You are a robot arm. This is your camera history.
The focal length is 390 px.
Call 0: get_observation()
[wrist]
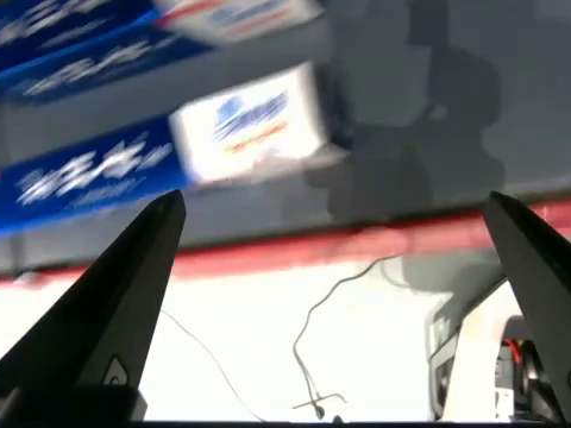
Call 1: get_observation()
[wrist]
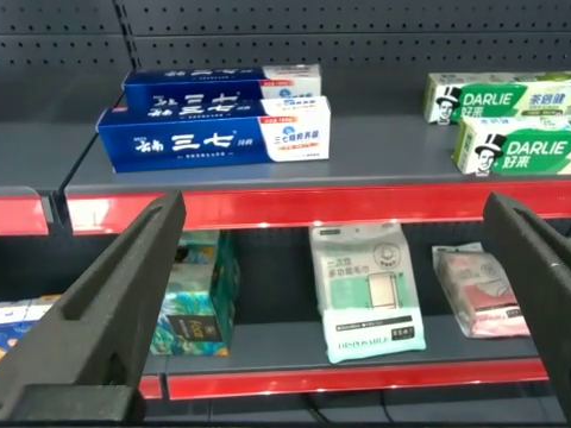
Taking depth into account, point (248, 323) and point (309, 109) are 18 in apart.
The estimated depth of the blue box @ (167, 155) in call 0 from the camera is 8 in.
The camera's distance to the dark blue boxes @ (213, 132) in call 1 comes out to 16 in.
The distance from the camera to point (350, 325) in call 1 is 26 in.
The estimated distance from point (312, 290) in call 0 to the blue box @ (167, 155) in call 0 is 37 in.
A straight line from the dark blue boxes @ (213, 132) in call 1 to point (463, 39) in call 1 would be 17 in long.
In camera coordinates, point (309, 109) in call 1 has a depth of 16 in.
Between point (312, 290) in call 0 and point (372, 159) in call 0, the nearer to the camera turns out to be point (372, 159) in call 0.
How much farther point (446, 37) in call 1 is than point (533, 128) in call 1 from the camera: 8 in.
